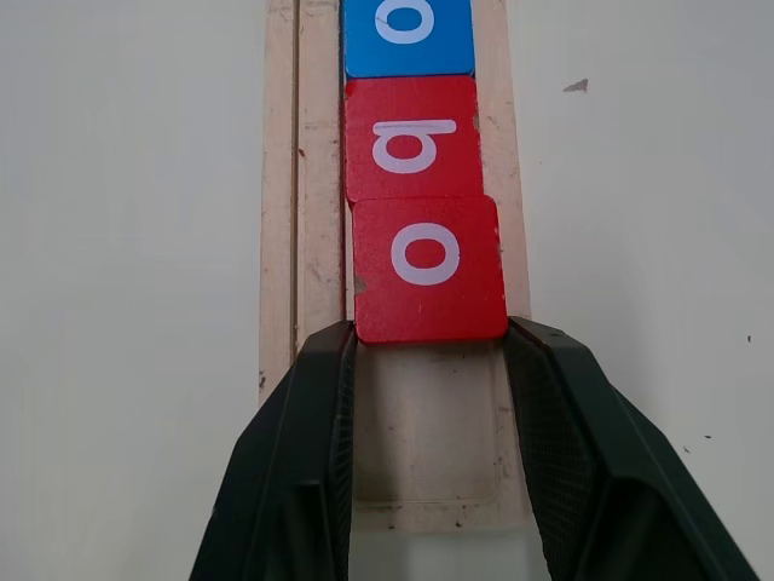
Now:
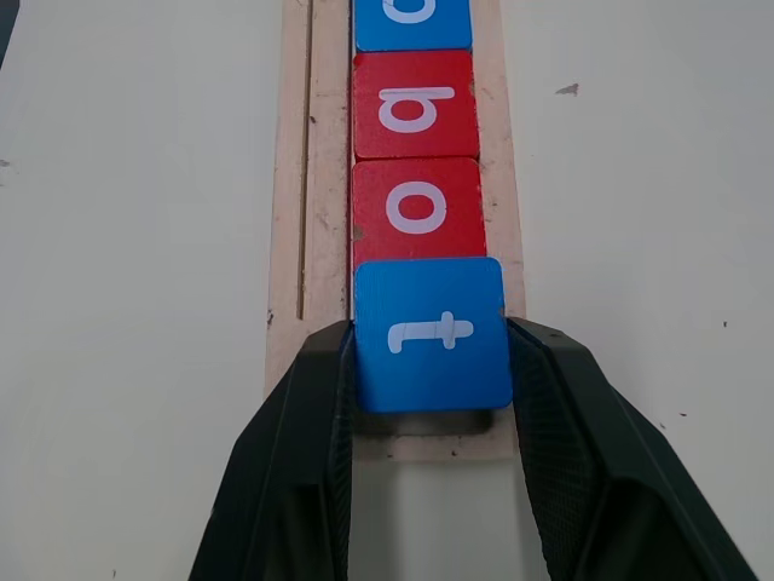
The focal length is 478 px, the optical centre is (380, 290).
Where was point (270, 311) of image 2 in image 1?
[261, 374]
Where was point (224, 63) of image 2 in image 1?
[202, 85]
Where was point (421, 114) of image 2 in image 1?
[419, 151]
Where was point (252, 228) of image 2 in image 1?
[241, 274]
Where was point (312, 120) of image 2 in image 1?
[301, 154]
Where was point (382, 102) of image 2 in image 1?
[376, 137]
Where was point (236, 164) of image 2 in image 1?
[221, 202]
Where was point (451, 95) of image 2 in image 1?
[453, 129]
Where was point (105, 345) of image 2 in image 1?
[93, 404]
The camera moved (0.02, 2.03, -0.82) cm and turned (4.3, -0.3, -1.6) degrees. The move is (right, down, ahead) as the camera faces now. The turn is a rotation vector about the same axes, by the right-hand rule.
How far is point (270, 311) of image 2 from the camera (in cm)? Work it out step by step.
Match in image 1: (261, 374)
Lens distortion: small
Corrected for the turn = (261, 374) rotated by (-4.3, 0.3, 1.6) degrees = (259, 408)
Shift in y = 408 − 311 = 97 px
Pixels from centre = 408 − 290 = 118 px
Depth = (focal length × move down − pixels from centre × move ahead) / shift = (478 × 2.03 − 118 × (-0.82)) / 97 = (970.34 − (-96.76)) / 97 = 1067.1 / 97 = 11.0 cm
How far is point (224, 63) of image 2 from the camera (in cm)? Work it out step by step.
Match in image 1: (202, 85)
Lens distortion: small
Corrected for the turn = (202, 85) rotated by (-4.3, 0.3, 1.6) degrees = (215, 122)
Shift in y = 122 − 63 = 59 px
Pixels from centre = 122 − 290 = -168 px
Depth = (focal length × move down − pixels from centre × move ahead) / shift = (478 × 2.03 − (-168) × (-0.82)) / 59 = (970.34 − 137.76) / 59 = 832.58 / 59 = 14.1 cm
